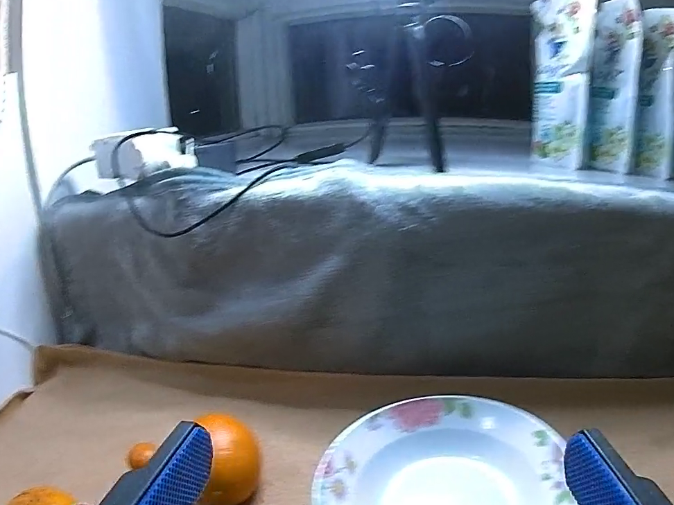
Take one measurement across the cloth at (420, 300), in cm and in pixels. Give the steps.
Real span: about 17.2 cm
Opposite edges: (418, 373), (426, 172)
Span in pixels = sqrt((426 - 418)^2 + (373 - 172)^2) = 201 px
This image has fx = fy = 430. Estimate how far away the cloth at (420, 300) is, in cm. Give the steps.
Distance = focal length * real span / span in pixels = 430 * 17.2 / 201 = 36.8 cm
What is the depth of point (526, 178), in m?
0.324
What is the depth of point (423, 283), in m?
0.339
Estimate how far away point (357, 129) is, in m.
1.025
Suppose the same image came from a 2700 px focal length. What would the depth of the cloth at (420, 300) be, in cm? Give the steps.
Distance = focal length * real span / span in pixels = 2700 * 17.2 / 201 = 231.0 cm
